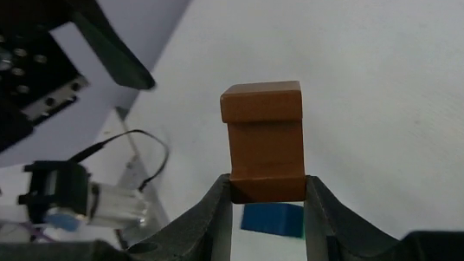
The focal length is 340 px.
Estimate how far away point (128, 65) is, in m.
0.226
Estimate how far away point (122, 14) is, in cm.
66.5
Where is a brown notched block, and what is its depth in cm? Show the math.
Pixel: (261, 112)
Opposite edges: (229, 144), (302, 140)
Apparent size = √((302 − 229)² + (144 − 140)²) = 73 px
Actual size ≈ 3.0 cm
Depth = focal length × actual size ÷ apparent size = 340 × 3.0 ÷ 73 = 14.0 cm
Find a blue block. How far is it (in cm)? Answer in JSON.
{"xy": [280, 218], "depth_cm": 33.0}
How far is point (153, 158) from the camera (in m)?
0.620
